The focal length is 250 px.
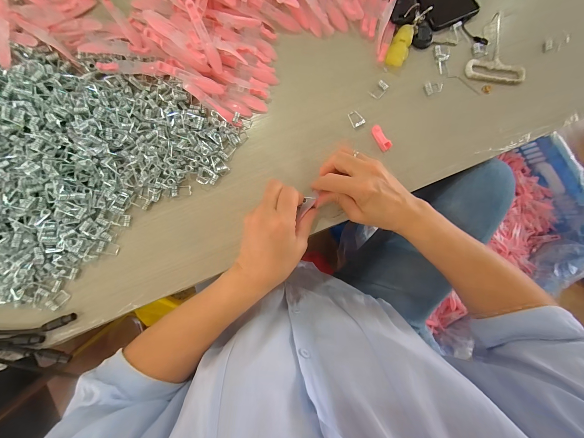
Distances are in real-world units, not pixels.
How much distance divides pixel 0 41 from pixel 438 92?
0.53 metres

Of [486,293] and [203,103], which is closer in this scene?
[486,293]

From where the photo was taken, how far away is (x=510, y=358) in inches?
9.99

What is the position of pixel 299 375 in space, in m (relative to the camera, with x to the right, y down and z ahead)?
(0.006, 0.142, 0.224)

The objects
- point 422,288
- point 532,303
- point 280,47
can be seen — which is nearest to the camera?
point 532,303

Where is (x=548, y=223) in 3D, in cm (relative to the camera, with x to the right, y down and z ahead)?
(84.8, 1.4, 81.1)

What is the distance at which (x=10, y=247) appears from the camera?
0.27m

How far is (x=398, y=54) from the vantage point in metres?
0.32

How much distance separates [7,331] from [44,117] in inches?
9.82

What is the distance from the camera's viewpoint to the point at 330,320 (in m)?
0.28

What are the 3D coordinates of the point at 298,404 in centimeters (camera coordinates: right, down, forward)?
(0.6, 15.2, 20.1)

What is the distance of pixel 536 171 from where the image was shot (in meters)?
0.81

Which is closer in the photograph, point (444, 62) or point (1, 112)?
point (1, 112)

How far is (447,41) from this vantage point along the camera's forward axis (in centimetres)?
34.1

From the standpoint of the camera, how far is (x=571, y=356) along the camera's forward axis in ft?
0.72

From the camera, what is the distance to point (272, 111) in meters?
0.32

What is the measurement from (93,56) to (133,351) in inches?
13.68

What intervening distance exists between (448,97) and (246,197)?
303mm

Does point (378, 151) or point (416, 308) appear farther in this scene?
point (416, 308)

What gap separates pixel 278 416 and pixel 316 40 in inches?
16.34

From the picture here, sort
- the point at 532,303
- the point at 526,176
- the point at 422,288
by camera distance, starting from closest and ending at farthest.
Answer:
the point at 532,303
the point at 422,288
the point at 526,176

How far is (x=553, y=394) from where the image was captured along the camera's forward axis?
0.20 meters

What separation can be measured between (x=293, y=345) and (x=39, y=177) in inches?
12.87
